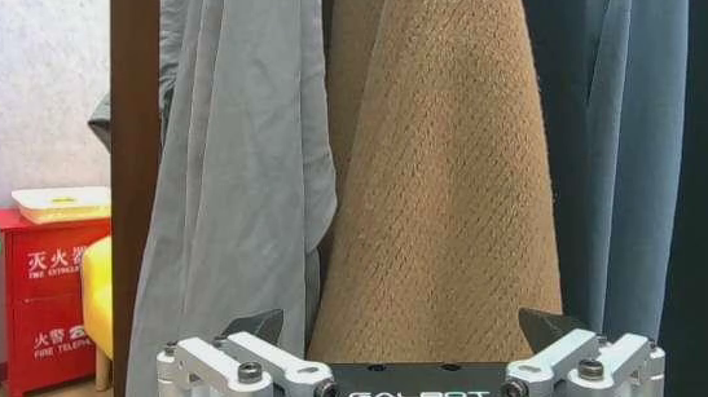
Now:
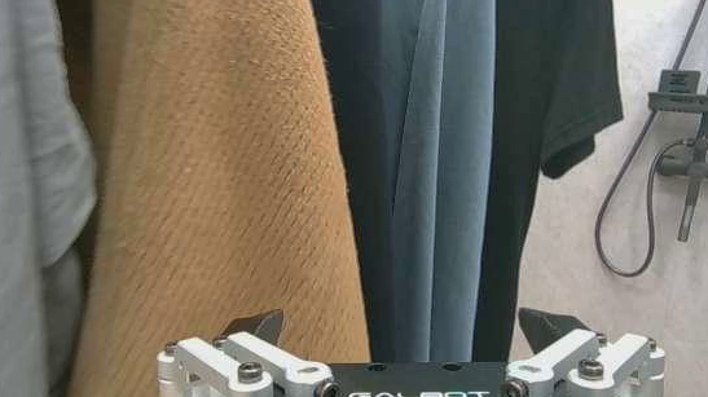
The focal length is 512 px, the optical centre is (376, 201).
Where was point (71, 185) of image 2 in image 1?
[325, 188]
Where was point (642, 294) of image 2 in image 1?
out of view
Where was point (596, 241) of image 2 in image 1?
out of view
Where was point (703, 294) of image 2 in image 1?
out of view
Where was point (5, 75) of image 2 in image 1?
[293, 98]
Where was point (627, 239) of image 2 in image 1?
out of view
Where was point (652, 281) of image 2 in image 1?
out of view
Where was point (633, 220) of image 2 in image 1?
out of view
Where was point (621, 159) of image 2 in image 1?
out of view
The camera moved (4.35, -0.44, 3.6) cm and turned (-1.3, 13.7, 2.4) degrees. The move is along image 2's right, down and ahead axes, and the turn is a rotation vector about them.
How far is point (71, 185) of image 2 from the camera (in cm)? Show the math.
Same point in image 1: (325, 188)
Lens distortion: small
Corrected for the turn = (325, 188) rotated by (1.3, -13.7, -2.4) degrees = (195, 180)
Disparity in x = 195 - 71 = 124 px
Pixels from centre = 195 - 376 = -181 px
Depth = (focal length * move right - pixels from centre * move ahead) / disparity = (512 * 4.35 - (-181) * 3.6) / 124 = (2227.2 - (-651.6)) / 124 = 2878.8 / 124 = 23.2 cm
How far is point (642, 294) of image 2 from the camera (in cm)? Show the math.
Same point in image 1: out of view, so can't triangulate
Depth ~ 146.2 cm
